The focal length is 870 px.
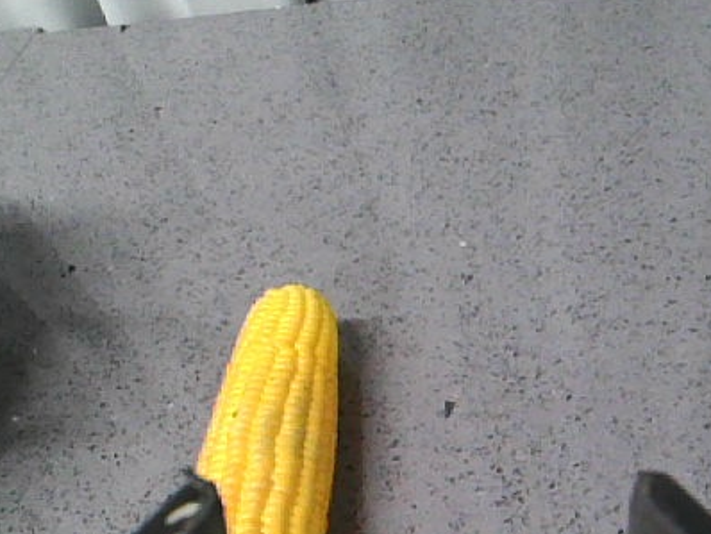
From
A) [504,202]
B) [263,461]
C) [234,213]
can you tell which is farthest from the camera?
[234,213]

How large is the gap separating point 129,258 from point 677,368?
0.926 feet

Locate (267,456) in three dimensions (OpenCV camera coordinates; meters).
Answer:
(-0.030, 0.065, 0.300)

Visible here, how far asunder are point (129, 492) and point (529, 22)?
0.37 m

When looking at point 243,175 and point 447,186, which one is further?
point 243,175

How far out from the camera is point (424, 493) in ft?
1.08

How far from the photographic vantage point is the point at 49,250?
19.26 inches

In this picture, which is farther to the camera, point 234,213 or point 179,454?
point 234,213

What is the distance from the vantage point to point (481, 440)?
1.117 ft

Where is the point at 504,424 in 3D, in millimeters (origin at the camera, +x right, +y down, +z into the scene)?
(59, 63, 343)

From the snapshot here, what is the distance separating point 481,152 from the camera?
1.531 ft

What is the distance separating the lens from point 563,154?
45.0 cm

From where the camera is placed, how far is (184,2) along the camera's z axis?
640 millimetres

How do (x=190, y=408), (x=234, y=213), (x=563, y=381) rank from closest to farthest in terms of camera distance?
(x=563, y=381), (x=190, y=408), (x=234, y=213)

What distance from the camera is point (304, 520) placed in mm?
292

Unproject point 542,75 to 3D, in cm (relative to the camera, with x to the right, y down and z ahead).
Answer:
(10.8, -11.0, 50.4)

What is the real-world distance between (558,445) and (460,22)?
32.6 cm

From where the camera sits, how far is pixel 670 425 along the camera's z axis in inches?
12.80

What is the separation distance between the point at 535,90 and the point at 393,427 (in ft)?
0.77

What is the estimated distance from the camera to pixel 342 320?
0.40 m

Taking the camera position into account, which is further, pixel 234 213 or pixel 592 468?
pixel 234 213

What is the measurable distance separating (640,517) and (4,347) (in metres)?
0.40

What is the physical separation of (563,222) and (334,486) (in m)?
0.17
